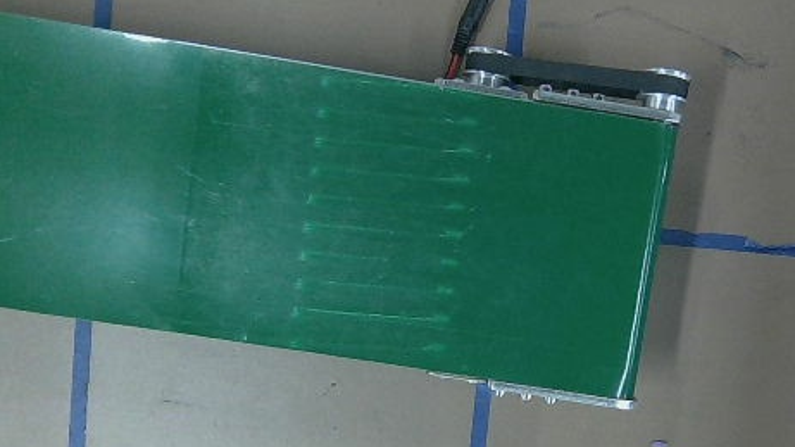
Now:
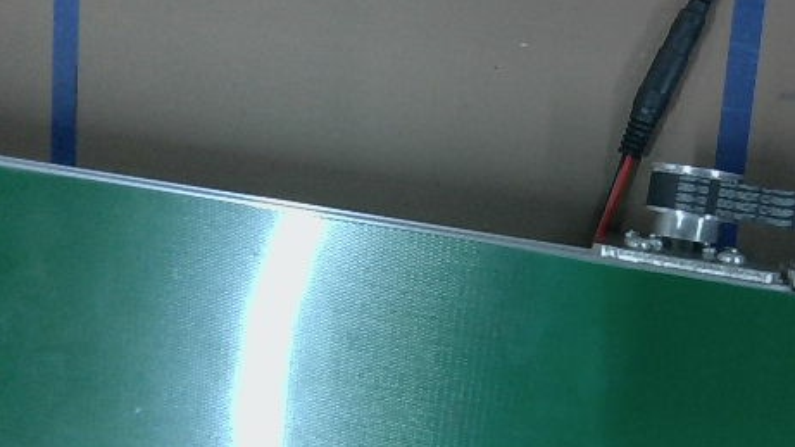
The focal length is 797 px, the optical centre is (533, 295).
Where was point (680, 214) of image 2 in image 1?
[481, 75]
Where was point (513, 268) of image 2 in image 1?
[393, 89]
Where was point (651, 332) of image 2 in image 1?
[465, 122]
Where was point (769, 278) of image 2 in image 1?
[522, 95]
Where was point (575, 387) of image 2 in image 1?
[426, 153]
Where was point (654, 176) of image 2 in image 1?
[468, 55]
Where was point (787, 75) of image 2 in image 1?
[542, 13]
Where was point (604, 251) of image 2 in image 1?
[440, 81]
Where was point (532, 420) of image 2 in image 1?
[404, 171]
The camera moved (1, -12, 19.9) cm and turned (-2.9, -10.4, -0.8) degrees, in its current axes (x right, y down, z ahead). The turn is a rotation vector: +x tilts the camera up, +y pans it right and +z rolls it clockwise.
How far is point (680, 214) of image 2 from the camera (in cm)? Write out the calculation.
Match in image 1: (481, 75)
Lens distortion: small
Without the rotation = (481, 75) rotated by (2.9, 10.4, 0.8) degrees = (630, 30)
Shift in y = 30 - 214 = -184 px
Pixels from centre = 30 - 295 = -265 px
Depth = (focal length · move down - pixels from centre · move ahead) / shift = (797 · (-12) - (-265) · 19.9) / (-184) = (-9564 - (-5273.5)) / (-184) = -4290.5 / (-184) = 23.3 cm
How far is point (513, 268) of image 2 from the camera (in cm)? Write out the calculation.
Match in image 1: (393, 89)
Lens distortion: small
Without the rotation = (393, 89) rotated by (2.9, 10.4, 0.8) degrees = (541, 48)
Shift in y = 48 - 268 = -220 px
Pixels from centre = 48 - 295 = -247 px
Depth = (focal length · move down - pixels from centre · move ahead) / shift = (797 · (-12) - (-247) · 19.9) / (-220) = (-9564 - (-4915.3)) / (-220) = -4648.7 / (-220) = 21.1 cm
